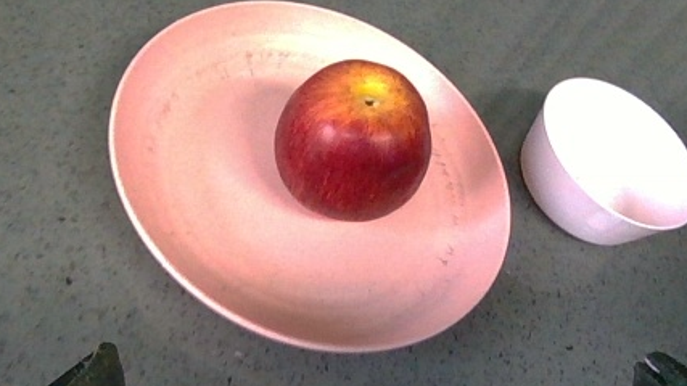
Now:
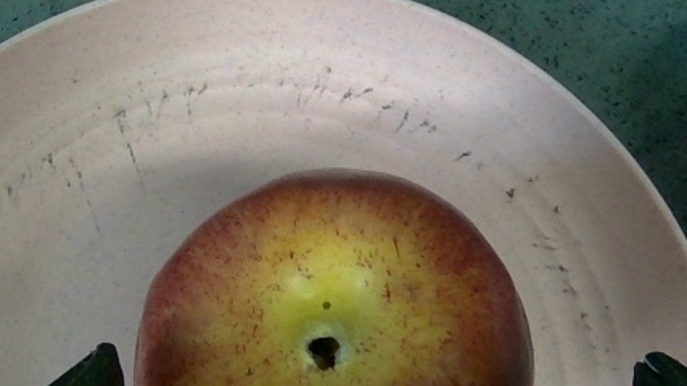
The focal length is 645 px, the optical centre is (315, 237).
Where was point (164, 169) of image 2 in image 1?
[266, 84]
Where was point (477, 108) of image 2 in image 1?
hidden
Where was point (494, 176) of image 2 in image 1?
hidden
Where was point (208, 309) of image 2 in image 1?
[330, 84]
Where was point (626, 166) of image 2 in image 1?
[475, 117]
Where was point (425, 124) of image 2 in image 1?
hidden
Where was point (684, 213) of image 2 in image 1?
[502, 162]
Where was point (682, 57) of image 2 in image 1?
[509, 101]
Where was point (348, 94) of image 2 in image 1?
hidden
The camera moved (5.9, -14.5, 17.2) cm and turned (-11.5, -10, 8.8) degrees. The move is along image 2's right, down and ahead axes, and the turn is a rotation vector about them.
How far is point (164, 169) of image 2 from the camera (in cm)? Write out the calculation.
Same point in image 1: (266, 84)
Lens distortion: small
Corrected for the turn = (266, 84) rotated by (11.5, 10, -8.8) degrees = (344, -60)
Disparity in y = -60 - 169 = -229 px
Pixels from centre = -60 - 237 = -297 px
Depth = (focal length × move down - pixels from centre × move ahead) / disparity = (645 × (-14.5) - (-297) × 17.2) / (-229) = (-9352.5 - (-5108.4)) / (-229) = -4244.1 / (-229) = 18.5 cm
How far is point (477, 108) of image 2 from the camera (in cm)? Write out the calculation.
Same point in image 1: hidden, so can't triangulate
Depth ≈ 19.0 cm
